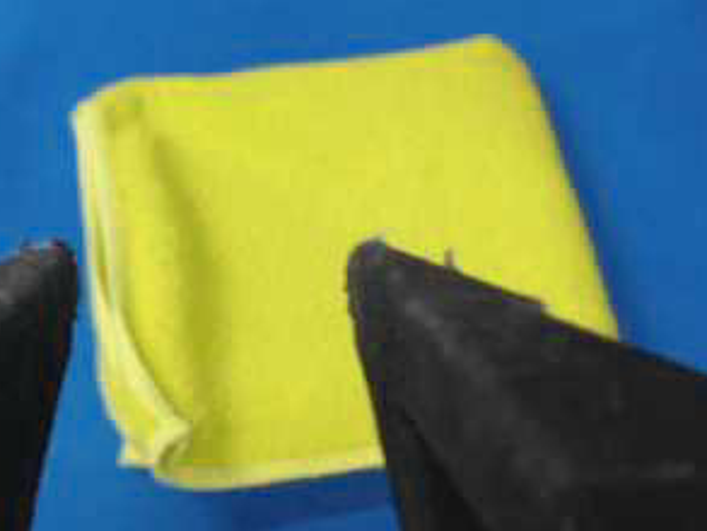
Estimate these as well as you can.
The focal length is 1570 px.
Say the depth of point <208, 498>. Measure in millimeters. Maybe 411 millimeters.
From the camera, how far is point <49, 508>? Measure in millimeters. It's about 411 millimeters away.
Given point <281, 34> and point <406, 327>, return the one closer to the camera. Point <406, 327>, by the look of it.
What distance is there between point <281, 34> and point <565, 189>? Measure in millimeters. Best guess: 125 millimeters.
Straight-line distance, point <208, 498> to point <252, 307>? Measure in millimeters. Estimated: 54 millimeters.
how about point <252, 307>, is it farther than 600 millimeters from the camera No
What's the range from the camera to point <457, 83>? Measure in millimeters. It's roughly 487 millimeters from the lens.
